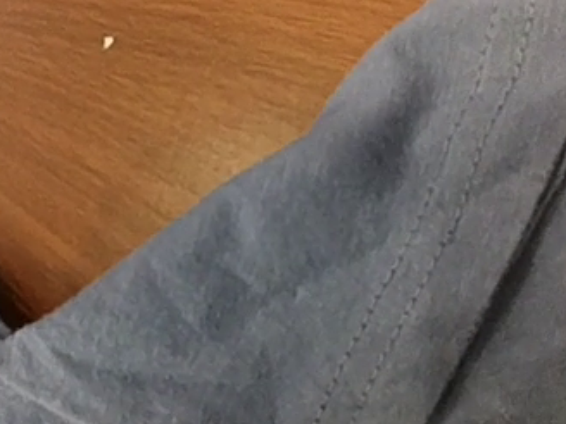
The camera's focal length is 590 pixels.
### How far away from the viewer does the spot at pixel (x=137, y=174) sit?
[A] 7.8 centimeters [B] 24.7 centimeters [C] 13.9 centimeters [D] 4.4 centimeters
C

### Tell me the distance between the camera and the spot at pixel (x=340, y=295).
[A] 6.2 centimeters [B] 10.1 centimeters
B

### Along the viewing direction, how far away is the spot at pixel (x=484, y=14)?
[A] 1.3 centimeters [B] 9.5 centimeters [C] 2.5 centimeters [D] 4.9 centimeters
B

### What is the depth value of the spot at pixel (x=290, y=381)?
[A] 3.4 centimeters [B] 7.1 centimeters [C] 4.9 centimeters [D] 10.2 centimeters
D

